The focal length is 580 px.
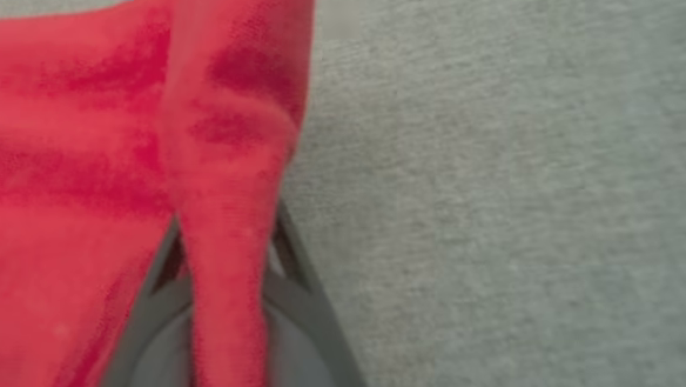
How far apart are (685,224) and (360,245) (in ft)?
0.195

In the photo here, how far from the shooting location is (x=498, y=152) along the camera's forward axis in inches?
5.24

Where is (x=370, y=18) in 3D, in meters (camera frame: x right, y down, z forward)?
(0.007, -0.046, 0.157)

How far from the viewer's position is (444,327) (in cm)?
11.6

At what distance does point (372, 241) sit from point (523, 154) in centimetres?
3.7

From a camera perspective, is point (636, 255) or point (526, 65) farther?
point (526, 65)

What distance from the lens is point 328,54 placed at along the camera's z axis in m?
0.151

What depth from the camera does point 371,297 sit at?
0.391 feet

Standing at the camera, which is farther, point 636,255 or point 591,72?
point 591,72

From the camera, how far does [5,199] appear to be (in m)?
0.112

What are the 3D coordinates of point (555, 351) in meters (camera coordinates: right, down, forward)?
(0.036, 0.027, 0.114)

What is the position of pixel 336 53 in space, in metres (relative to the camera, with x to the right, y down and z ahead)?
(-0.002, -0.036, 0.151)

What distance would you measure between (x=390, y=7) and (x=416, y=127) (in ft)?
0.133

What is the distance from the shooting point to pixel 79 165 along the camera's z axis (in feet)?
0.361

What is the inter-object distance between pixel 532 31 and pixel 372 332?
0.083 metres

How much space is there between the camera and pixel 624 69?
5.59 inches

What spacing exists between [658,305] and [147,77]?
105 millimetres

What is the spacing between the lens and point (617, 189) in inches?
5.03

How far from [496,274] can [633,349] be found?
24 millimetres

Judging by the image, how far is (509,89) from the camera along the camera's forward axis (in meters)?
0.141
